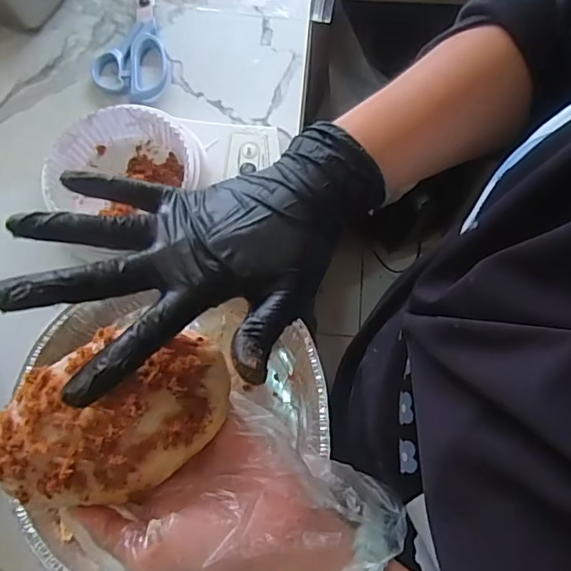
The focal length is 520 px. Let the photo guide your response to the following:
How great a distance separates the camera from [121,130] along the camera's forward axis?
1.385ft

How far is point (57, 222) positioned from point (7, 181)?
27.8cm

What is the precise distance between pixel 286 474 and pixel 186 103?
1.183 feet

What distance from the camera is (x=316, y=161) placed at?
0.898ft

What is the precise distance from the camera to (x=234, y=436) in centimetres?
29.0

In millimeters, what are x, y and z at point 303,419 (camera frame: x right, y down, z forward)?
(13, 100, 392)

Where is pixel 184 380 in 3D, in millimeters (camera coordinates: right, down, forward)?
(-52, 49, 272)

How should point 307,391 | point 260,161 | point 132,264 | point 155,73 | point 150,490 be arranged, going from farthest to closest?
1. point 155,73
2. point 260,161
3. point 307,391
4. point 150,490
5. point 132,264

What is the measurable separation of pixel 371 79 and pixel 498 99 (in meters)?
0.467

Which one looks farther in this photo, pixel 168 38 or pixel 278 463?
pixel 168 38

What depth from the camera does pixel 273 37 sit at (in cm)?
50.5

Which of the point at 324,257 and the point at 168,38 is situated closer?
the point at 324,257

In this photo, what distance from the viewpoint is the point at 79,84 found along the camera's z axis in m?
0.495

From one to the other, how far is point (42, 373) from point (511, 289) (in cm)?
23.4

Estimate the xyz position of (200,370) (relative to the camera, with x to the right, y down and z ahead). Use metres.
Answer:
(-0.045, 0.045, 0.279)

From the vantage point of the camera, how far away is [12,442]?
0.271 meters

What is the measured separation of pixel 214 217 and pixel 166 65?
11.77 inches

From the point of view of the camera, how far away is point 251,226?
263mm

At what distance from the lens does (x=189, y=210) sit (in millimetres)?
275

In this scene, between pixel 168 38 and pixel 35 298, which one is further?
pixel 168 38

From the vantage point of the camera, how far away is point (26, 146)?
48.3cm

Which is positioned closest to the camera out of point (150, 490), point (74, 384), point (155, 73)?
point (74, 384)

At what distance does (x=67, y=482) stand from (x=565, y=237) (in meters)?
0.244
